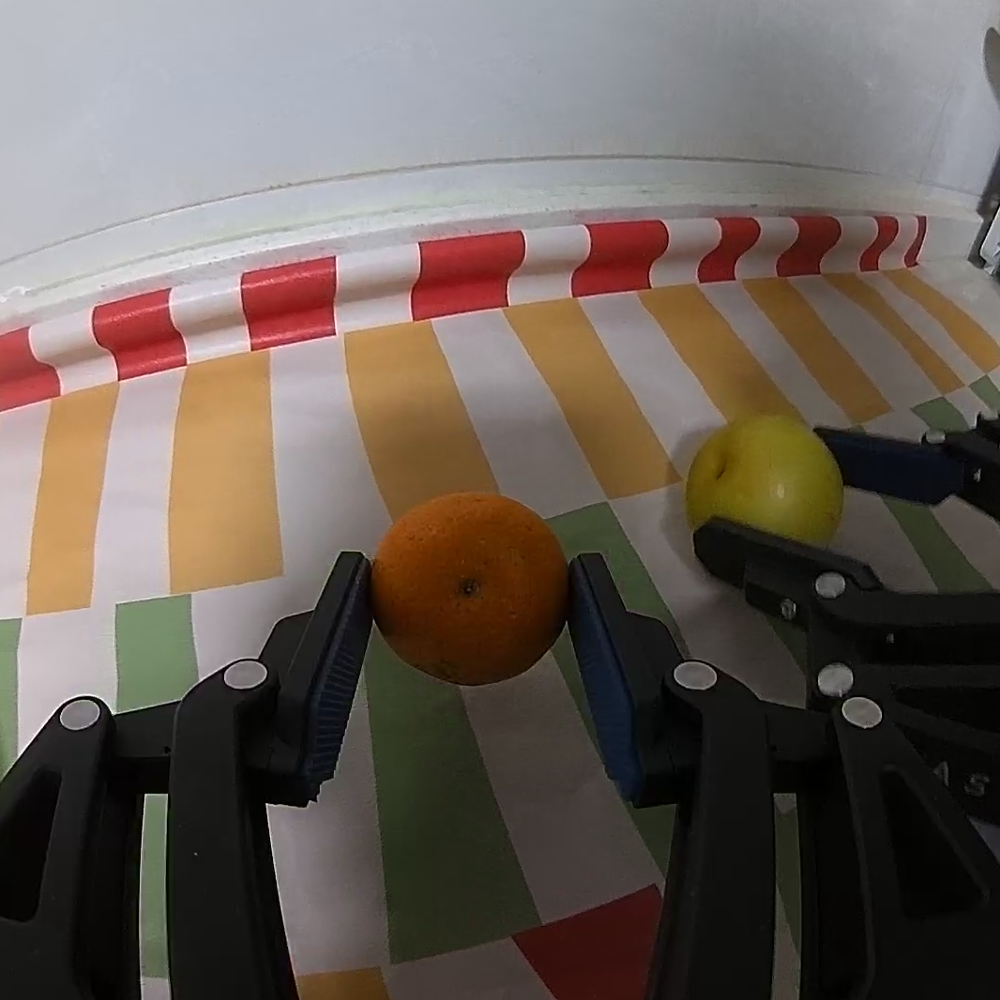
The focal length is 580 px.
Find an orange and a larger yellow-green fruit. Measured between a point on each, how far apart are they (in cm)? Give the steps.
Orange: pixel (467, 572), depth ≈ 10.4 cm
Larger yellow-green fruit: pixel (765, 471), depth ≈ 14.6 cm
Offset in the image plane ≈ 8.4 cm
Depth offset = 14.6 - 10.4 = 4.2 cm
Straight-line distance = √(offset in the image plane² + depth offset²) = √(8.4² + 4.2²) = 9.4 cm
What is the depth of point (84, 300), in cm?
19.2
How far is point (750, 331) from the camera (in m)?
0.253
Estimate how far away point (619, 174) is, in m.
0.247
